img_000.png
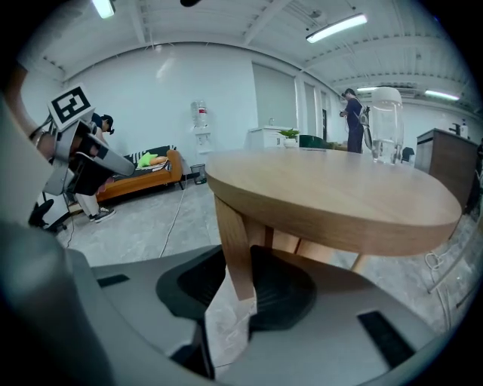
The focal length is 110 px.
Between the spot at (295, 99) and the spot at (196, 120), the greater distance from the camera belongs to the spot at (295, 99).
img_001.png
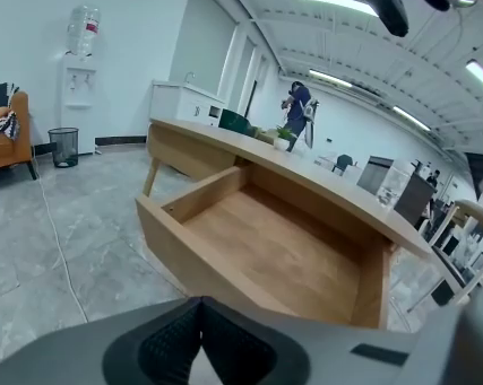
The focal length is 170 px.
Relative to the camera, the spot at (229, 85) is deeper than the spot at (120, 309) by 2.9 m.
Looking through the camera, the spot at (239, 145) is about 0.4 m away.
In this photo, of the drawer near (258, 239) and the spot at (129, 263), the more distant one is the spot at (129, 263).
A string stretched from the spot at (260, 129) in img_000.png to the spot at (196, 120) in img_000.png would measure 1.1 m.
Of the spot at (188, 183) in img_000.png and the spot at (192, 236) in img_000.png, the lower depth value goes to the spot at (192, 236) in img_000.png.
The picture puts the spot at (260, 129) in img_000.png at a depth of 1.8 m.
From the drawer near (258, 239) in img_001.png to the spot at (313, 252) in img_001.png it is 0.1 m.
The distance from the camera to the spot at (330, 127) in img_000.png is 3.3 m.
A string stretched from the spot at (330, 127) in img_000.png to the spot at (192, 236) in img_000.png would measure 5.3 m.
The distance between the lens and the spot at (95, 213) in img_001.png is 0.6 m.
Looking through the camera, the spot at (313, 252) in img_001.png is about 0.3 m away.
